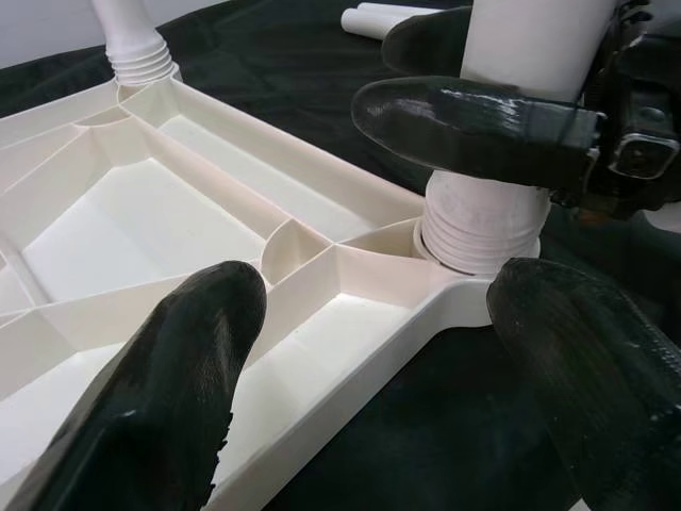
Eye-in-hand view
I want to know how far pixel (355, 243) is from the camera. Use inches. 8.0 in
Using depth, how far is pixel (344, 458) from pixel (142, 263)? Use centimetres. 15.5 cm
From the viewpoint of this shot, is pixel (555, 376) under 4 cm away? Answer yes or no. no
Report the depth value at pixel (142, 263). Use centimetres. 24.3 cm
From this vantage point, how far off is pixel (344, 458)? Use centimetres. 17.1 cm
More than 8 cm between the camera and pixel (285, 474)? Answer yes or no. yes
